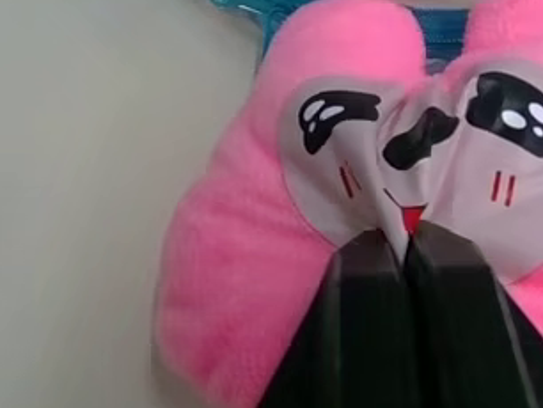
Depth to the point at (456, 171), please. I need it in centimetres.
9.8 centimetres
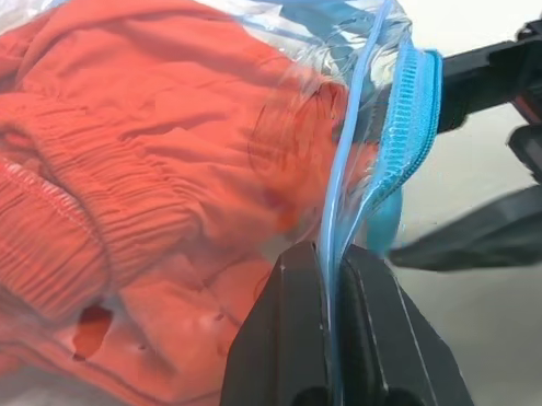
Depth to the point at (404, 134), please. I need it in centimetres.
10.4 centimetres
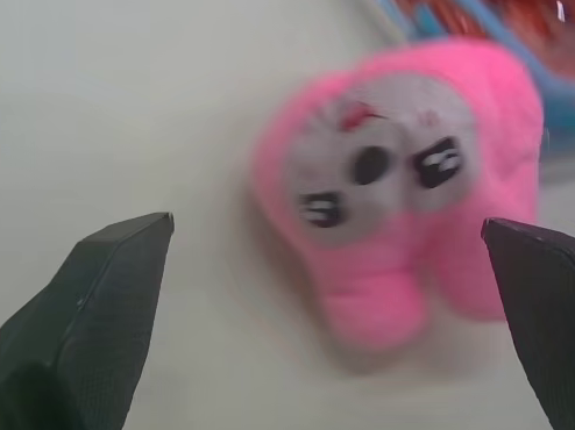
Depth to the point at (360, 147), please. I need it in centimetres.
12.2 centimetres
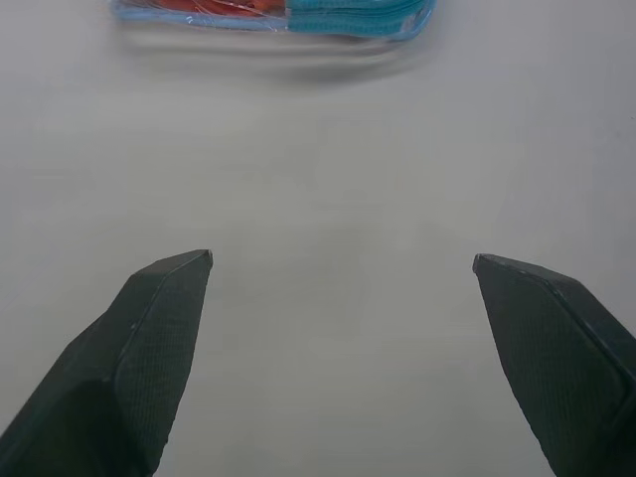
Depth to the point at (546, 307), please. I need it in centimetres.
7.1 centimetres
